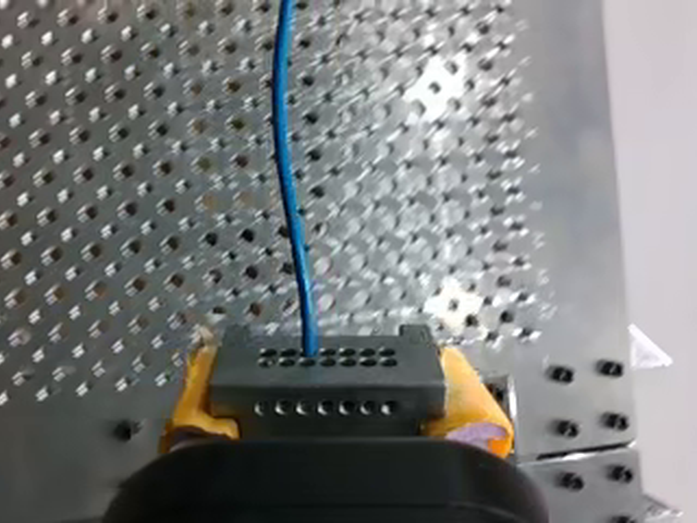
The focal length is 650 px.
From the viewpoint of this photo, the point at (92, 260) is 33.7 centimetres away.
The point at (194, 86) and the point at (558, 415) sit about 27.1 centimetres from each other.
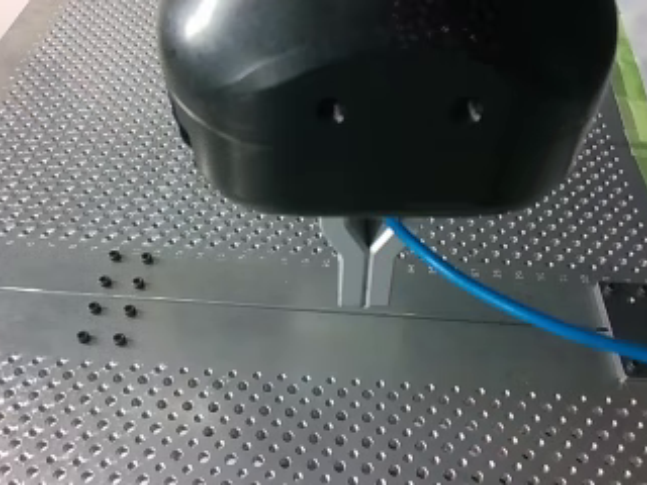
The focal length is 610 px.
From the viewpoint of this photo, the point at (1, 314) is 52.8 centimetres away.
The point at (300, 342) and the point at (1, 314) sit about 25.9 centimetres from each other.
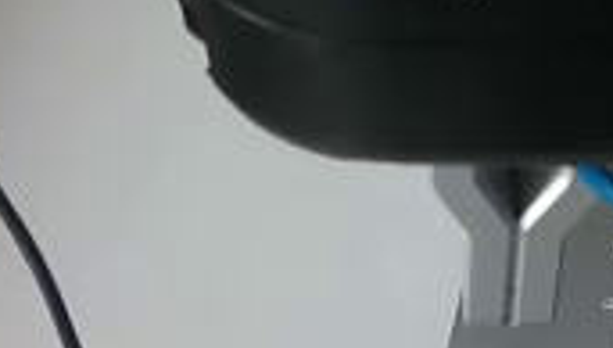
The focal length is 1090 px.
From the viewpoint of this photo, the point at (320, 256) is 37.5 centimetres away.
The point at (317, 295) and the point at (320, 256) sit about 1.6 centimetres from each other.
